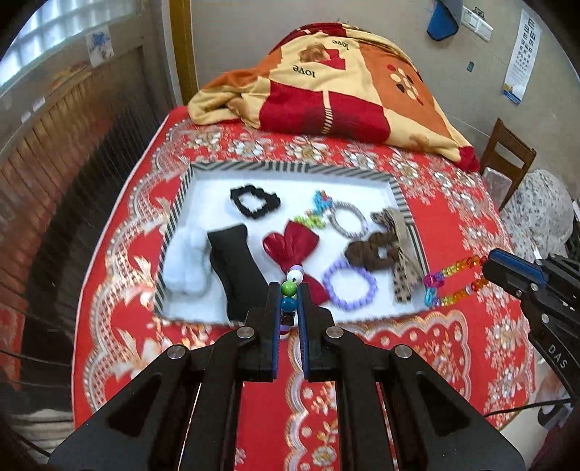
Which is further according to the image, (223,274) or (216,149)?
(216,149)

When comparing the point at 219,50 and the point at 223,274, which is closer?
the point at 223,274

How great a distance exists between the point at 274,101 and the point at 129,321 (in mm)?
469

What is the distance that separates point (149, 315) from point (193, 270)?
93 mm

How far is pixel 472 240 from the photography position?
1.106 feet

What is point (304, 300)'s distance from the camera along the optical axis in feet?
0.338

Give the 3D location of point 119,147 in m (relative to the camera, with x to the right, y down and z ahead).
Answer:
(-0.409, -0.219, 0.401)

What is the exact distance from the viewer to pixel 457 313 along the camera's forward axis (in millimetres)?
259

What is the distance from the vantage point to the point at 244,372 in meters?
0.065

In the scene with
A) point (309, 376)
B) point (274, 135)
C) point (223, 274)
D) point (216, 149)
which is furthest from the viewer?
point (274, 135)

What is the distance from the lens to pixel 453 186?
41.2 cm

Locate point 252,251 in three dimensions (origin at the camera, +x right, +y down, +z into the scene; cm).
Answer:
(-4.3, 1.8, 28.1)

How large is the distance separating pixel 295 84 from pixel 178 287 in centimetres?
46.4

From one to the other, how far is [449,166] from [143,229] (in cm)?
68.7

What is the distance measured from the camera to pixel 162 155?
1.197 ft

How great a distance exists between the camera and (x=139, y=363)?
19.2cm

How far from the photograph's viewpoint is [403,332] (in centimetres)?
24.4
